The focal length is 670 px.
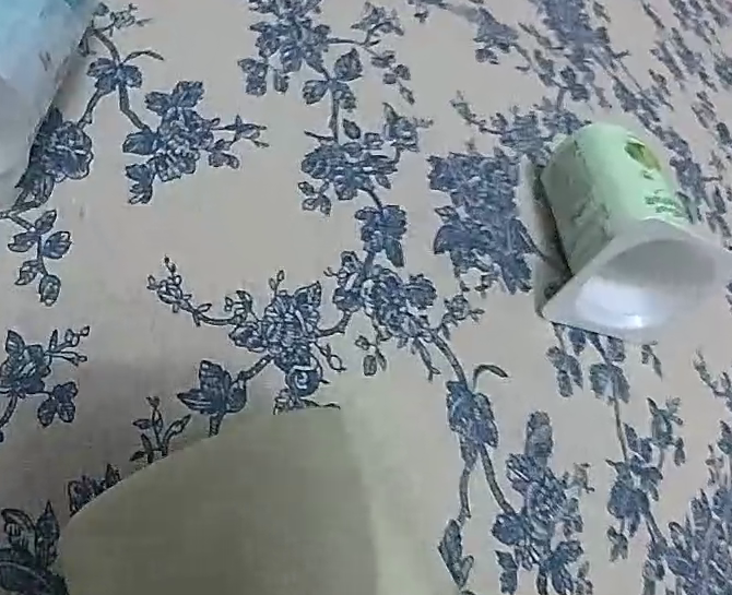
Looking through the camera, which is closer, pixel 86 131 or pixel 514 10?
pixel 86 131

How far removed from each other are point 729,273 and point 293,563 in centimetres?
19.5

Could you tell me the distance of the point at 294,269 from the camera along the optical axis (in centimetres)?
20.8

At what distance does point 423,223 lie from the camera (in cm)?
23.7

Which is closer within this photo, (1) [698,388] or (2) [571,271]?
(2) [571,271]

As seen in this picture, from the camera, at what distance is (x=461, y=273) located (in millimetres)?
231

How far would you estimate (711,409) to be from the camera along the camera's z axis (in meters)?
0.273

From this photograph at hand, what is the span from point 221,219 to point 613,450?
161 millimetres

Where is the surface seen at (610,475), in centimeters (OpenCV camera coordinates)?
(9.1, 6.0, 22.9)

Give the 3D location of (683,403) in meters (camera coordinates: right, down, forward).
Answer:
(0.138, 0.038, 0.264)

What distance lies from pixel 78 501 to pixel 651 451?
20.9cm

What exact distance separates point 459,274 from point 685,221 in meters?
0.090

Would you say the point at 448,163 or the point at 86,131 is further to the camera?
the point at 448,163

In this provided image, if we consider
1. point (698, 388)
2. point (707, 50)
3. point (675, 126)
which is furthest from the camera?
point (707, 50)

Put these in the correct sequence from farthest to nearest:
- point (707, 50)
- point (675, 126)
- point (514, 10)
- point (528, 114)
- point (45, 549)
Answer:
1. point (707, 50)
2. point (675, 126)
3. point (514, 10)
4. point (528, 114)
5. point (45, 549)

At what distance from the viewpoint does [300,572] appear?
115 mm

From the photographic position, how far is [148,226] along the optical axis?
0.193 m

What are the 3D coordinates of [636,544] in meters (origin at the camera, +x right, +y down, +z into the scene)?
(0.104, 0.084, 0.222)

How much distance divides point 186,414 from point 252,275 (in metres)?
0.049

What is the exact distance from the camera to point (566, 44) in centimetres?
34.8

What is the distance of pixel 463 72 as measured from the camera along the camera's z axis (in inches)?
11.49

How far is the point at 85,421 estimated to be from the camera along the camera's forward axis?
0.160 metres

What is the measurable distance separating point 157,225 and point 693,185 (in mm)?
295
